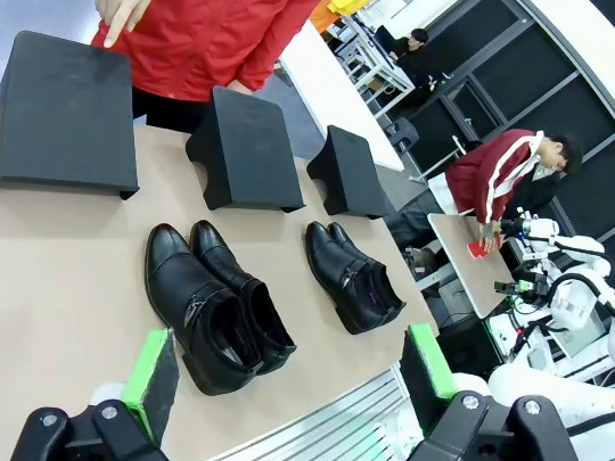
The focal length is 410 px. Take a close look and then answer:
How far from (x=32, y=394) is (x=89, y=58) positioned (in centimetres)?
49.4

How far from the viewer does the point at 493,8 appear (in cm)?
398.4

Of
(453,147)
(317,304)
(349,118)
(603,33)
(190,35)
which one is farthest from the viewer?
(453,147)

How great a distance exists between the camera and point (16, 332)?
1.290ft

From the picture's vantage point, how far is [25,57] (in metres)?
0.457

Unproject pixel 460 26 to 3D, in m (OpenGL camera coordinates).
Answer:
(1.858, 2.425, -4.305)

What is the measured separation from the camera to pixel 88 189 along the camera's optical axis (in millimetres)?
573

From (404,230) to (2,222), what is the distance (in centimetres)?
223.2

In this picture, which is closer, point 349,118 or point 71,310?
point 71,310

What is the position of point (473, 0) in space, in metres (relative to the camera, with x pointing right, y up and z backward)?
(2.003, 2.720, -4.120)

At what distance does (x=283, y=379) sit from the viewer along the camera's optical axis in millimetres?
666

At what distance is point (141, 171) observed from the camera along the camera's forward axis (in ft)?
2.223

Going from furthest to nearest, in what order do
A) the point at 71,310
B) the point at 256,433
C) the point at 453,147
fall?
the point at 453,147 → the point at 256,433 → the point at 71,310

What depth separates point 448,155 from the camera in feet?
15.836

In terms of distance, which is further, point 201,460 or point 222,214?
point 222,214

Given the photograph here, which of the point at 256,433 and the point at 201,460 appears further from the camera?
the point at 256,433

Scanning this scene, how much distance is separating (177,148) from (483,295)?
73.73 inches

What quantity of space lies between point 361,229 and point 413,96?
4203 mm

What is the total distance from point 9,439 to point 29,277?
0.209 meters

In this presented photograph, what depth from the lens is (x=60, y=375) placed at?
16.17 inches

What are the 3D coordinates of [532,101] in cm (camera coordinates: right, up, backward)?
(246.3, 138.3, -389.5)

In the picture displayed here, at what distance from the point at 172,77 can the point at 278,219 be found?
1.267 feet

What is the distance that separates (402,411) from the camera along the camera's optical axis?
3.394 feet
